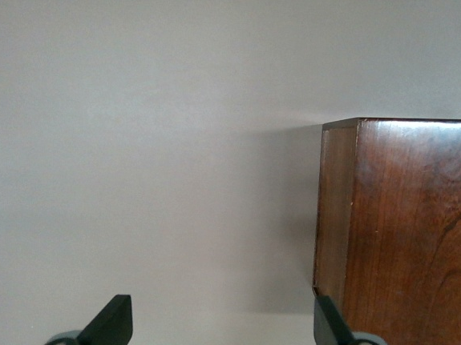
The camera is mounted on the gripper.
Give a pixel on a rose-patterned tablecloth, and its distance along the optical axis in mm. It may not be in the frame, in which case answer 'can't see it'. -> can't see it
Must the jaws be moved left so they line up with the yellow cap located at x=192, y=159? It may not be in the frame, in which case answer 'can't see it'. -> can't see it
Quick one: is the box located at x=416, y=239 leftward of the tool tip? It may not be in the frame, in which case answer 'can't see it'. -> no
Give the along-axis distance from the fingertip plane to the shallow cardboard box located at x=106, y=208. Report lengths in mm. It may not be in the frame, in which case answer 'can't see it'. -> can't see it
